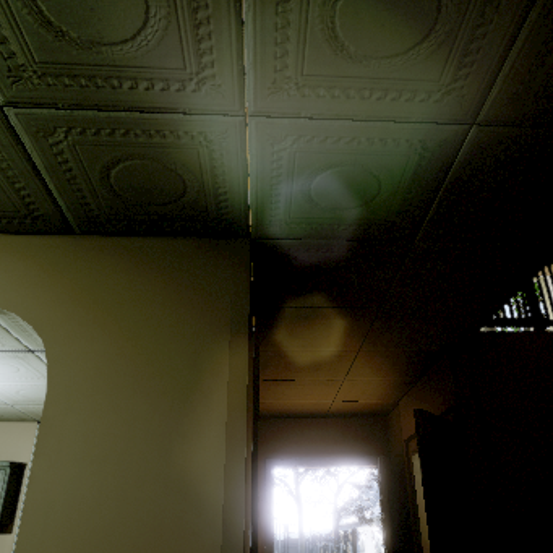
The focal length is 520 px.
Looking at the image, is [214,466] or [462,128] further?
[214,466]

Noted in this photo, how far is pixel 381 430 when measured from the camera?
292 inches

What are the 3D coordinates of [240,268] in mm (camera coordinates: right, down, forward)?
(-200, -45, 3034)

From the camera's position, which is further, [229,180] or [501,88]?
[229,180]

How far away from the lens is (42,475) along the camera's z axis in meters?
2.50

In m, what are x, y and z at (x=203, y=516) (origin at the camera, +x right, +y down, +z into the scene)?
(-0.33, 1.12, 2.43)

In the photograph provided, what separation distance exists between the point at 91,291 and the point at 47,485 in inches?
39.6

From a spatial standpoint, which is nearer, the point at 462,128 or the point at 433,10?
the point at 433,10

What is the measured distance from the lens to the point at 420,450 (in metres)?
4.08

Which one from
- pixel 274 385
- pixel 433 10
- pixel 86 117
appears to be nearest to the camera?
pixel 433 10

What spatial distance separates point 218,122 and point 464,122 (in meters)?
1.08

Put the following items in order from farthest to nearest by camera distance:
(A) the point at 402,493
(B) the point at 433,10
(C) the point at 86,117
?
(A) the point at 402,493 > (C) the point at 86,117 > (B) the point at 433,10

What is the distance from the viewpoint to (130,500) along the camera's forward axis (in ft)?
8.06

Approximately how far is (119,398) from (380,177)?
68.0 inches

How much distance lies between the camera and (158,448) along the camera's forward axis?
2.57 m

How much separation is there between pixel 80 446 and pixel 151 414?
13.9 inches

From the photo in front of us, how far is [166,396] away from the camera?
268 centimetres

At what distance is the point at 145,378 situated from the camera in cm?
272

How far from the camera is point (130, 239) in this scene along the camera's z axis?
10.2 ft

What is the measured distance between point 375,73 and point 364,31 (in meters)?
0.20

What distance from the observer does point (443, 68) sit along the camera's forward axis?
78.7 inches

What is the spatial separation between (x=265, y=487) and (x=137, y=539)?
4978 mm

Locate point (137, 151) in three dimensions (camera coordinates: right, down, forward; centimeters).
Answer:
(-64, -57, 245)
